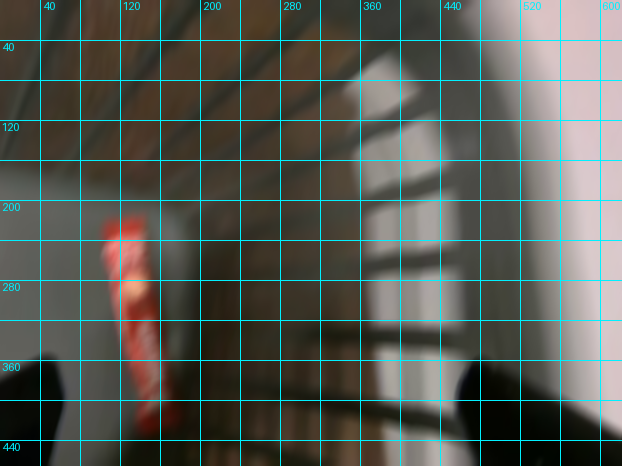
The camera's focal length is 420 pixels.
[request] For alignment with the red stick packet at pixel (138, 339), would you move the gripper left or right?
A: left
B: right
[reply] A: left
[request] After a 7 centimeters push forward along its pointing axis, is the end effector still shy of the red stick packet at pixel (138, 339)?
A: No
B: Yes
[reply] B: Yes
